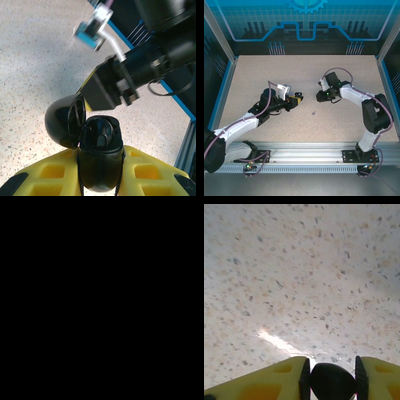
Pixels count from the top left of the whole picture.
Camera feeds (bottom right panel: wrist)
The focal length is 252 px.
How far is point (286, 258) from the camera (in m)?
0.164
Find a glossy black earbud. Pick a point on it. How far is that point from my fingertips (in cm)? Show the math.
Where the fingertips would meet: pixel (332, 368), depth: about 9.3 cm
Glossy black earbud: pixel (331, 384), depth: about 8.6 cm
Forward = object depth - fingertip depth = 8.6 - 9.3 = -0.7 cm
Right of the fingertips: about 0.0 cm
Down from the fingertips: about 0.3 cm
Total distance = sqrt(forward^2 + right^2 + down^2) = sqrt((-0.7)^2 + 0.0^2 + 0.3^2) = 0.8 cm
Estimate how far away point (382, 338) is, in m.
0.143
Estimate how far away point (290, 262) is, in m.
0.163
